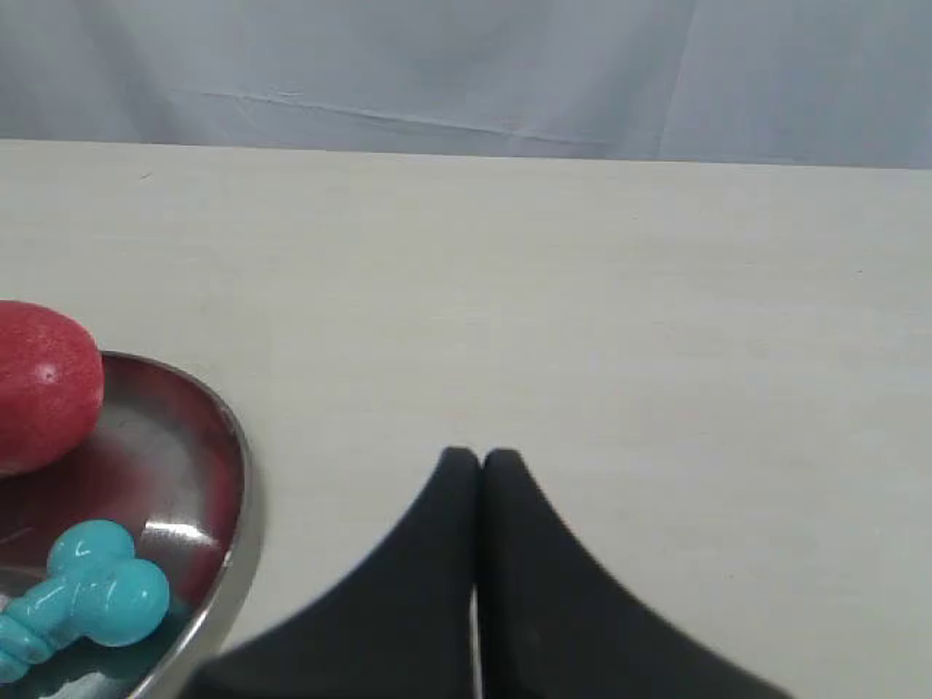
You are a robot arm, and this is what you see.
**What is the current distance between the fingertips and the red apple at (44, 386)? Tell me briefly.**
The gap is 278 mm.

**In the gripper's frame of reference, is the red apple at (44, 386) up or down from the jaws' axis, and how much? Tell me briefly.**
Shift 67 mm down.

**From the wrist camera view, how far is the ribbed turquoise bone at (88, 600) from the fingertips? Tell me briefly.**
That's about 221 mm.

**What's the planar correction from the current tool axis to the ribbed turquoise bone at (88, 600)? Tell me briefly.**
Move 142 mm to the left and 120 mm down.

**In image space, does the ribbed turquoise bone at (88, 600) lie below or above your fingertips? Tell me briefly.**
The ribbed turquoise bone at (88, 600) appears below the fingertips in the photo.

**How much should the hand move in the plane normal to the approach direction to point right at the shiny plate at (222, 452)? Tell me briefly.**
You'd move 118 mm to the left and 110 mm down.

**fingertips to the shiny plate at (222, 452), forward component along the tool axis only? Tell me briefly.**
Close to 209 mm.

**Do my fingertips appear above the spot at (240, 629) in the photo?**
Yes.

